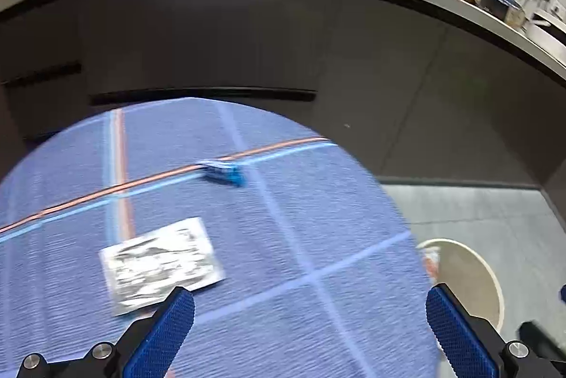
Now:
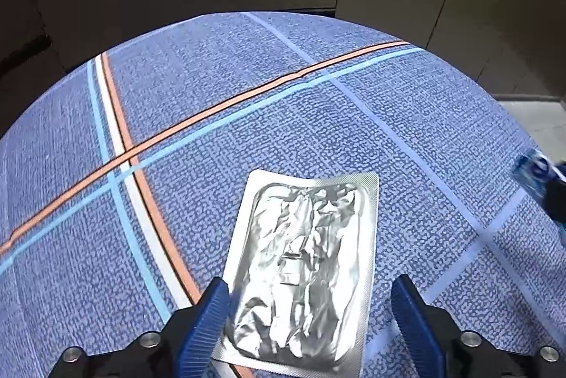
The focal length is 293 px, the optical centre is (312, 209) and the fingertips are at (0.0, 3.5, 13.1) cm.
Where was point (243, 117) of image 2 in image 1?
[188, 180]
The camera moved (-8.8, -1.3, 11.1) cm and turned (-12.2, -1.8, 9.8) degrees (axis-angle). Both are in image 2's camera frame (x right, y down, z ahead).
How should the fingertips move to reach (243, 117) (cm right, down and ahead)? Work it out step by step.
Match in image 1: (188, 180)
Lens distortion: too large to triangulate
Depth by eye ≈ 16.6 cm
Right of the camera ≈ -4.2 cm
Down from the camera ≈ -5.6 cm
From the fingertips = (right, down, depth) − fingertips = (-4.2, -5.6, 16.6) − (0.0, 3.5, 13.1) = (-4.2, -9.1, 3.5) cm
Between the fingers? no
